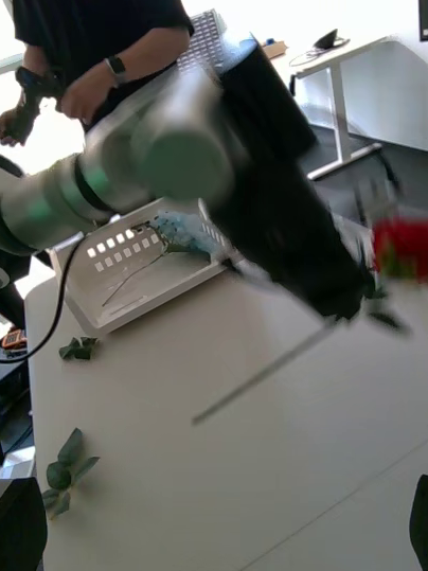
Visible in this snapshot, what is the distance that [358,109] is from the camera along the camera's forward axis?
301.0cm

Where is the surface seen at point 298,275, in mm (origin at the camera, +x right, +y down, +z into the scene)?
(72, -8, 357)

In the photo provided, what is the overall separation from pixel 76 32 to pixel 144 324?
0.866m

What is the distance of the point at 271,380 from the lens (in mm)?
614

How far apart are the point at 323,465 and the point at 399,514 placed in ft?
0.305

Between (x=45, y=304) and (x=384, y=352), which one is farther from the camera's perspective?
(x=45, y=304)

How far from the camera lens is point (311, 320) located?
2.262 ft

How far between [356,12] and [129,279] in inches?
103.08

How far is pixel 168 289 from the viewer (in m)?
0.812

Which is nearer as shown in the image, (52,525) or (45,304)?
(52,525)

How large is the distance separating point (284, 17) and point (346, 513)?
367.1cm

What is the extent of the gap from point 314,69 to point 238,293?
82.47 inches

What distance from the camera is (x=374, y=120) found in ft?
9.589

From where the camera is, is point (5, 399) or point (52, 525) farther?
point (5, 399)

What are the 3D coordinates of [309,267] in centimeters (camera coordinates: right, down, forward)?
(8.1, -1.5, 35.2)

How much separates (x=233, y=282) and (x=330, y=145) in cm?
272.7

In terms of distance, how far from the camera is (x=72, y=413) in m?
0.681

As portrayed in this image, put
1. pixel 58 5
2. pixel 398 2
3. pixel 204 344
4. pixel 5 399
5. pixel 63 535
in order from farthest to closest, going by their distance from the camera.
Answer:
pixel 398 2 > pixel 5 399 > pixel 58 5 > pixel 204 344 > pixel 63 535

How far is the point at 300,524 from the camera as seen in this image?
17.51 inches

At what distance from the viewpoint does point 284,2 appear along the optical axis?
3150mm

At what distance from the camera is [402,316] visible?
639 millimetres

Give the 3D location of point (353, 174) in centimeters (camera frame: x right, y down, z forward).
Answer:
(92.3, -73.8, 274.1)

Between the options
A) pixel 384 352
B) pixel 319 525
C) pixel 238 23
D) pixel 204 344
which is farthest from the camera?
pixel 238 23
